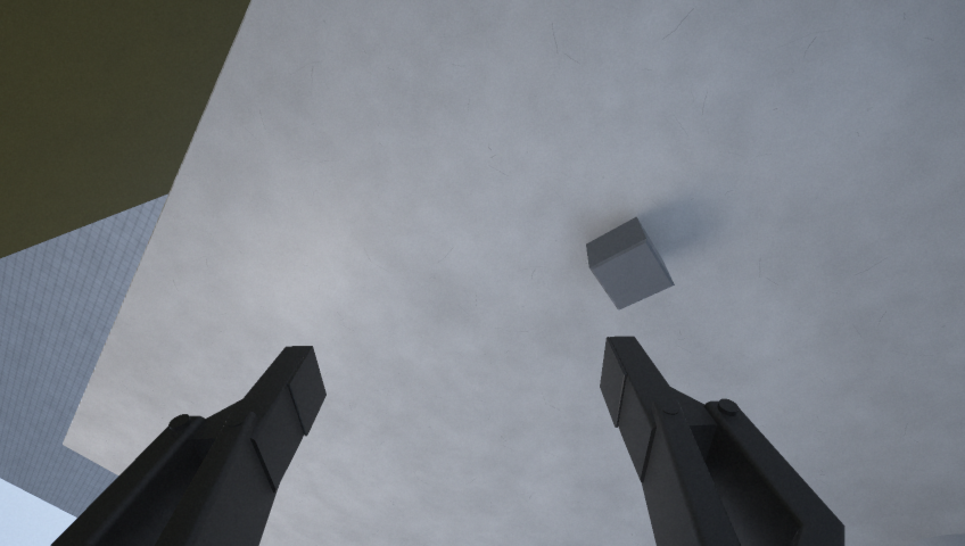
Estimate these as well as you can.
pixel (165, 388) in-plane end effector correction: left: 31.3 cm, down: 19.6 cm
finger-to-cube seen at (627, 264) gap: 12.2 cm
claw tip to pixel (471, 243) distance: 13.6 cm
